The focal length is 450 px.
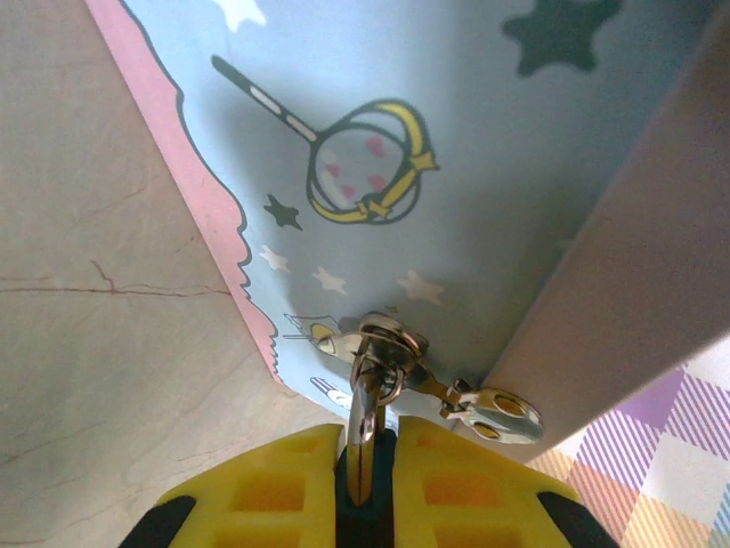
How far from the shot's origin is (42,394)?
6.8cm

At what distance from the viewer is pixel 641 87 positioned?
33 millimetres

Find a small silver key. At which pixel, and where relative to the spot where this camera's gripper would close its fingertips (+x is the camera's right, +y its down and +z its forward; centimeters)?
(363, 440), offset (0.0, -0.9, -2.2)

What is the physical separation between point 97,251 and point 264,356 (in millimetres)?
77

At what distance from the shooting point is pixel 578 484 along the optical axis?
61.6 centimetres

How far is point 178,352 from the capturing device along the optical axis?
0.319 feet

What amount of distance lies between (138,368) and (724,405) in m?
0.765

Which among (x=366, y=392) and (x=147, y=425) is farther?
(x=147, y=425)

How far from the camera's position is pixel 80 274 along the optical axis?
66 millimetres

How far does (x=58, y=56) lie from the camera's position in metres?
0.051

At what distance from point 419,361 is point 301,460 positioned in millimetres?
26

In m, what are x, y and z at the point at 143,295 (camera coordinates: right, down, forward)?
(-0.039, 0.004, 0.080)

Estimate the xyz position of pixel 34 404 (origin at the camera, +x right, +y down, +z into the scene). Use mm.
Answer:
(-50, 20, 68)

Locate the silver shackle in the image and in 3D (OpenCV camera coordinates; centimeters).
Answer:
(365,412), at (0.1, 2.2, 7.3)

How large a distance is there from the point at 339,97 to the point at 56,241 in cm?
4.4

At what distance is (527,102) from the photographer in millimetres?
38

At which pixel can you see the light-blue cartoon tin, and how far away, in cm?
[456,137], 4.3 cm

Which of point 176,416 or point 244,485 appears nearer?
point 244,485

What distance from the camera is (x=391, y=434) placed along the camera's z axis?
7.9cm

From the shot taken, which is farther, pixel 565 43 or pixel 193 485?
pixel 193 485
